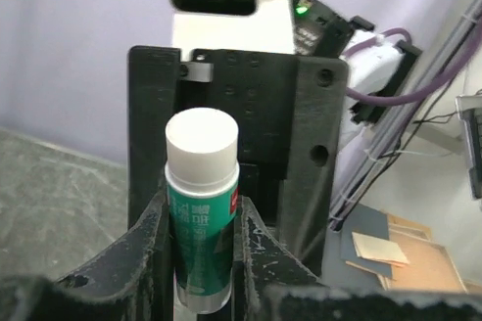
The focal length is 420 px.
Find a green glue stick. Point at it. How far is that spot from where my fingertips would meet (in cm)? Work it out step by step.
Where the fingertips would meet: at (209, 202), depth ≈ 14.9 cm
Green glue stick: at (201, 130), depth ≈ 10.0 cm
Ahead = object depth - fingertip depth = 10.0 - 14.9 = -4.9 cm
Right of the fingertips ≈ 0.0 cm
Down from the fingertips ≈ -2.3 cm
Distance = √(ahead² + right² + down²) = √((-4.9)² + 0.0² + (-2.3)²) = 5.4 cm
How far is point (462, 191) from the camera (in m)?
1.200
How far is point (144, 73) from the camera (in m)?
0.177
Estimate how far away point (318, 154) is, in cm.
17.3
